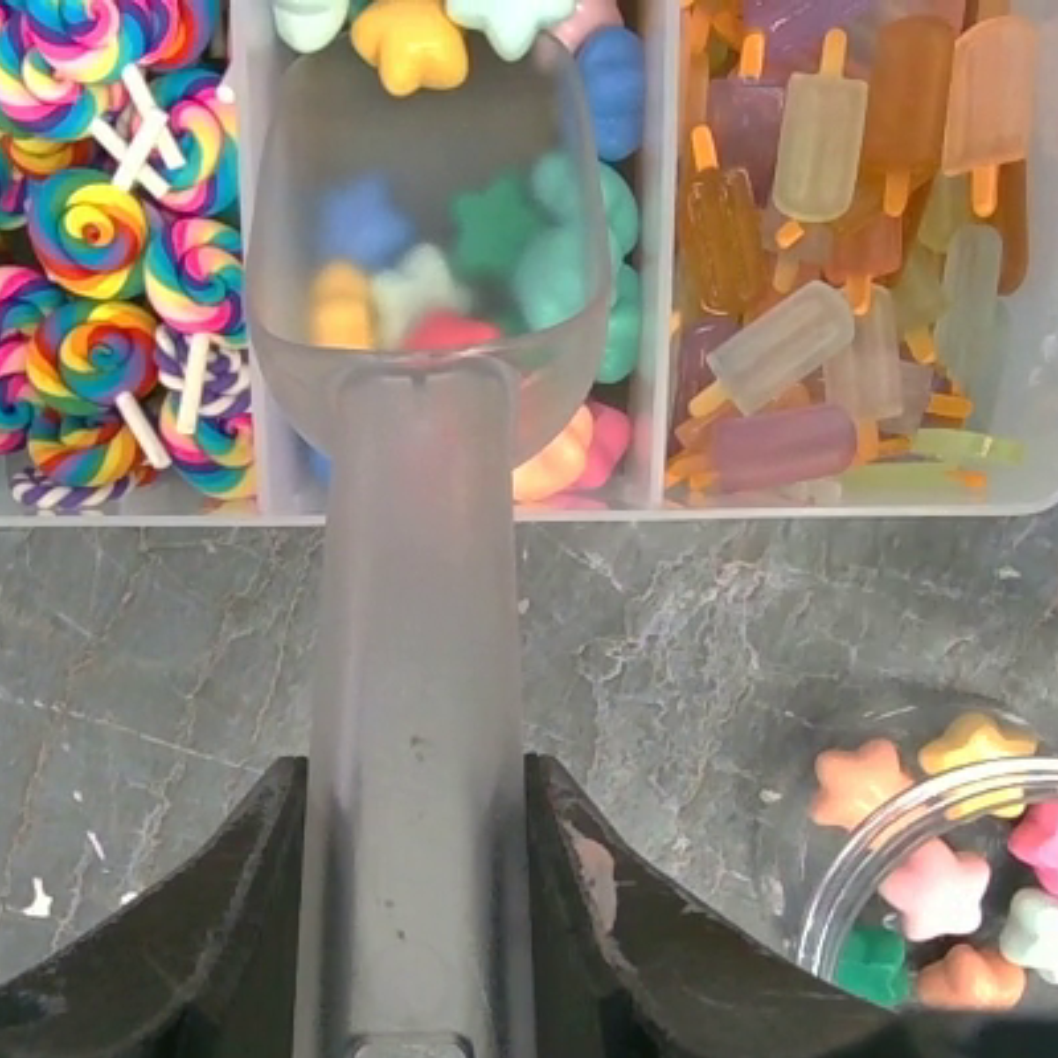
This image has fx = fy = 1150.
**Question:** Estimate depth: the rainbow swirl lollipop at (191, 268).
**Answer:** It's about 223 millimetres away.

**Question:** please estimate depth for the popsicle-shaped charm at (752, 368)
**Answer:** Close to 225 millimetres.

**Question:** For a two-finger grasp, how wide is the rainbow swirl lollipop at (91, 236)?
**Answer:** 24 millimetres, roughly.

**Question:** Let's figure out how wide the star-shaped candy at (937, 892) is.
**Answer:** Somewhere near 23 millimetres.

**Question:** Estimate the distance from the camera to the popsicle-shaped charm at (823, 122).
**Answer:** Maybe 216 millimetres.

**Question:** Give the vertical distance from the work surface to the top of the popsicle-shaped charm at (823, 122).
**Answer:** Its top is 29 millimetres up.

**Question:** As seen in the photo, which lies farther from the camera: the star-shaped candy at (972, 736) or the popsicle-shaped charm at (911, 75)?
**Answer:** The star-shaped candy is the more distant one.

